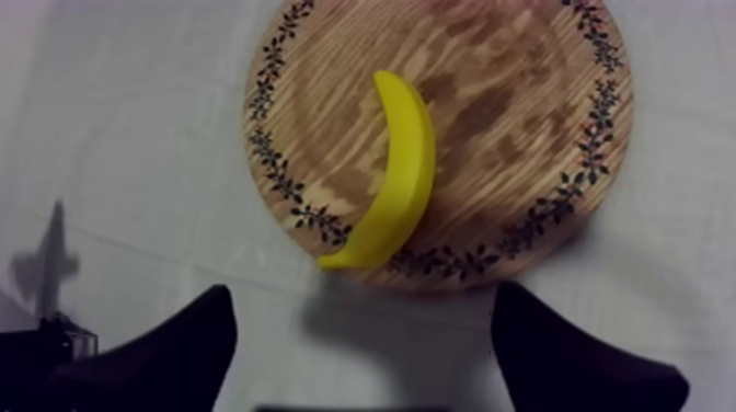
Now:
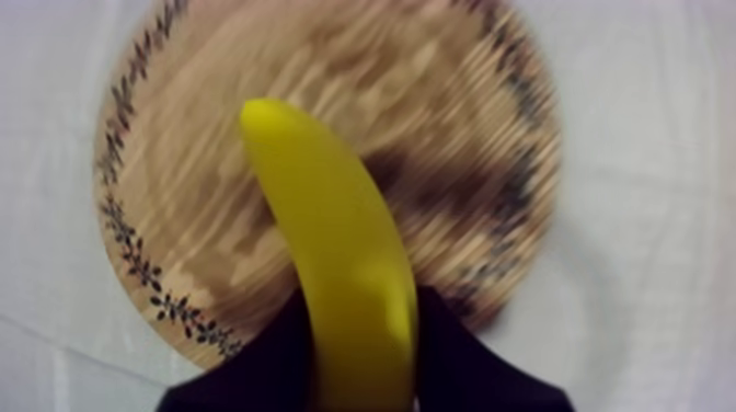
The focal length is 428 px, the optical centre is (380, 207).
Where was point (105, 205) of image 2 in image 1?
[253, 136]
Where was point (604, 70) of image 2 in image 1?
[663, 31]
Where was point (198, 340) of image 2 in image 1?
[334, 243]
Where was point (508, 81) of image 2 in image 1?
[587, 36]
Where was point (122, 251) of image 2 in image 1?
[267, 172]
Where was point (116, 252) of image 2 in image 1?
[261, 173]
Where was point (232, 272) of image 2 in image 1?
[369, 184]
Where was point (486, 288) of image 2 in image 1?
[581, 192]
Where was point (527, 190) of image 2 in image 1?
[608, 116]
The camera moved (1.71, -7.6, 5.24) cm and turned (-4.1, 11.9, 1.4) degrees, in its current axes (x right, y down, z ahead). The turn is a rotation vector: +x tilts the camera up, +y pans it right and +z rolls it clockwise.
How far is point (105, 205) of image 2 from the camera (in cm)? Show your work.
Same point in image 1: (253, 136)
Lens distortion: too large to triangulate
Estimated depth ≈ 24.9 cm
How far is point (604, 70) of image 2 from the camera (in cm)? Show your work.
Same point in image 1: (663, 31)
Lens distortion: too large to triangulate
Estimated depth ≈ 24.3 cm
